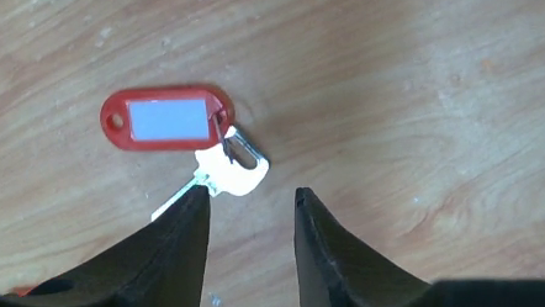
The width across the small red-tagged key located at (172, 117) works out to 0.9 inches.
From the viewpoint of this photo, the small red-tagged key located at (172, 117) is 6.6 inches away.
